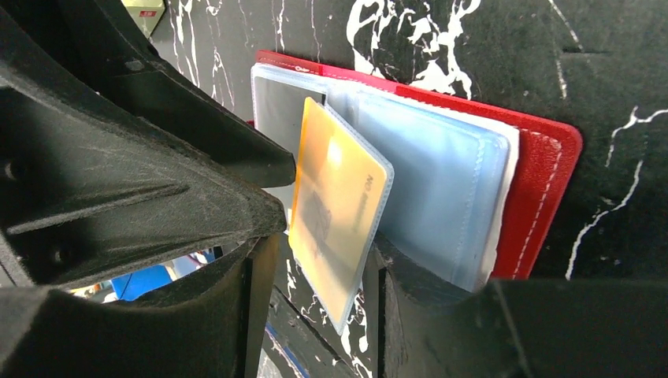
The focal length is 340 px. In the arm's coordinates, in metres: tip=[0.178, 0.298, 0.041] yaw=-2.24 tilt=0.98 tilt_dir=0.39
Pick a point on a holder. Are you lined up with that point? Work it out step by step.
Holder: pixel (335, 197)
Spot straight below the gripper: (320, 231)
Error right in the picture ≈ 0.009 m
Error up in the picture ≈ 0.020 m
Picture right, in the arm's axes = (cos(yaw), sin(yaw)) = (cos(-2.24), sin(-2.24)) = (-0.620, -0.784)
Picture up, in the arm's axes = (-sin(yaw), cos(yaw)) = (0.784, -0.620)
Move = error right * picture right + error up * picture up = 0.009 * (-0.620, -0.784) + 0.020 * (0.784, -0.620) = (0.010, -0.019) m
New position = tip + move = (0.178, 0.298) + (0.010, -0.019) = (0.188, 0.279) m
Distance to move = sqrt(0.010^2 + (-0.019)^2) = 0.021 m
Lined up (within 0.02 m)? 0.021 >= 0.02, so no
